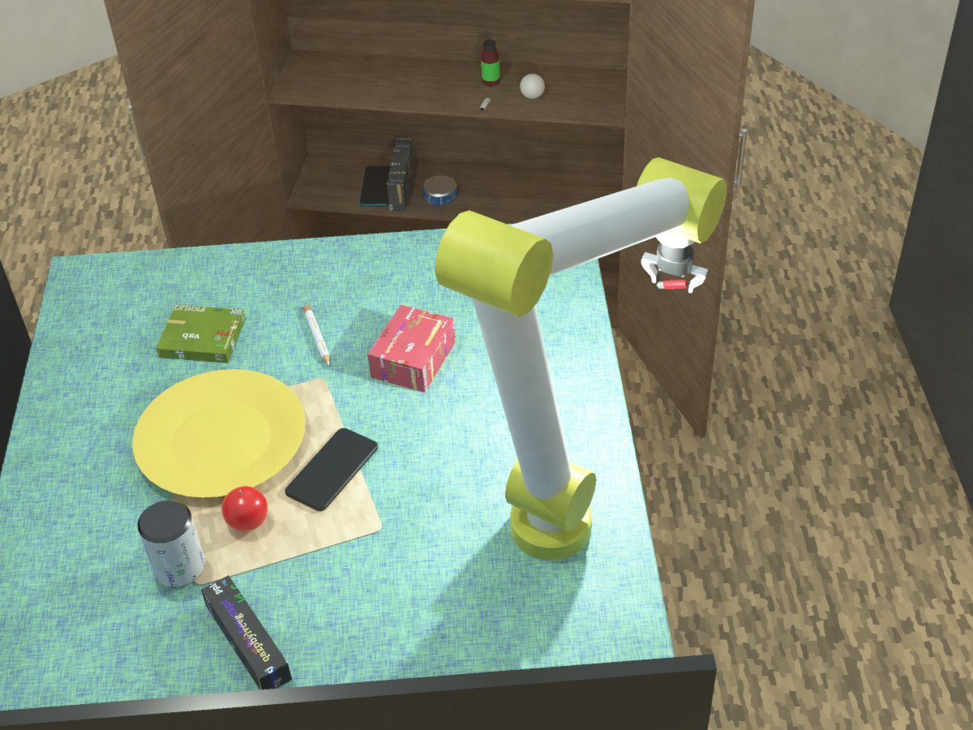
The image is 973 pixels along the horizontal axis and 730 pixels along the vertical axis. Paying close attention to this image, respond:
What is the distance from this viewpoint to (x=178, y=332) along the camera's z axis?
2.276m

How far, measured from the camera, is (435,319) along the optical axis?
2227 millimetres

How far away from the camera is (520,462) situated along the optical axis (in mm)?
1821

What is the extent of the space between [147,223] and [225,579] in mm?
2237

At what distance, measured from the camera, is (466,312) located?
7.599 feet

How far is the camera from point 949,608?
2.911m

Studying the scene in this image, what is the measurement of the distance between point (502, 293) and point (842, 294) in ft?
7.712

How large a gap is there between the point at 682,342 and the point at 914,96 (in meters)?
1.321

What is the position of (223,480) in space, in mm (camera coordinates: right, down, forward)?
(-394, 173, 2060)

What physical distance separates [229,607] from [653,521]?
143.9 centimetres

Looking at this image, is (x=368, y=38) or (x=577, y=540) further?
(x=368, y=38)

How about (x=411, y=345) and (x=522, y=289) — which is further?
(x=411, y=345)

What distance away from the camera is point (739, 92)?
8.475 ft

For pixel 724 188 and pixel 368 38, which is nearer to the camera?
pixel 724 188

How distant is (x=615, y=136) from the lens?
3396 mm

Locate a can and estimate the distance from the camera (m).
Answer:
(171, 543), 1.864 m

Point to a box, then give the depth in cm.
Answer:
[412,348], 218.3 cm

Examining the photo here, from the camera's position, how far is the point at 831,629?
2885 mm

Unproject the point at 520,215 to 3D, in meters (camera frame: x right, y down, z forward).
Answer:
(0.085, -0.368, 3.383)
